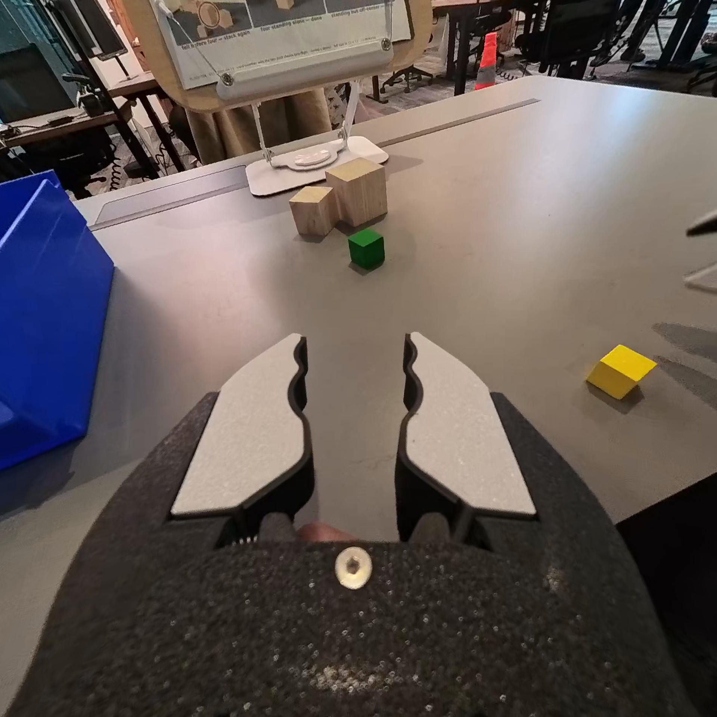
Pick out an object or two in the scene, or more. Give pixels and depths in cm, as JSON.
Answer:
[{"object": "biggest cube", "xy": [359, 192], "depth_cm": 33.3}, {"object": "counter", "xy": [504, 232], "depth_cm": 30.8}]

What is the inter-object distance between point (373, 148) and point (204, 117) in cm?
117.3

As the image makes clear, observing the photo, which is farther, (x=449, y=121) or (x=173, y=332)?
(x=449, y=121)

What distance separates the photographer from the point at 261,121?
1.434 meters

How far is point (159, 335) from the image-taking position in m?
0.279

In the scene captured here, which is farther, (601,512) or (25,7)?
(25,7)

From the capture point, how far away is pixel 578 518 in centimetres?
6.0

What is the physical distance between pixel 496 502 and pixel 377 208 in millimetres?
362

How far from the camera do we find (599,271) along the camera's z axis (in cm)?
25.2

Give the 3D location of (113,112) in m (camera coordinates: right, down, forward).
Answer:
(-1.320, -1.322, 1.619)

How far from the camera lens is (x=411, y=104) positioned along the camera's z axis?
3.389 meters

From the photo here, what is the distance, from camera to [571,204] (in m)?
0.324

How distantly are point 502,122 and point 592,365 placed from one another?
1.736 feet

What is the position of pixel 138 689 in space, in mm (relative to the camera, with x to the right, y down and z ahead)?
(-28, 41, 38)

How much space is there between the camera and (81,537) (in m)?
0.173

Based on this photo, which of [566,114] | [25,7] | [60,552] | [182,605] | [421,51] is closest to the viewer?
[182,605]

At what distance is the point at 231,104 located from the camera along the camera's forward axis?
357 mm

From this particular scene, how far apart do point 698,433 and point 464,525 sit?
18.9 centimetres
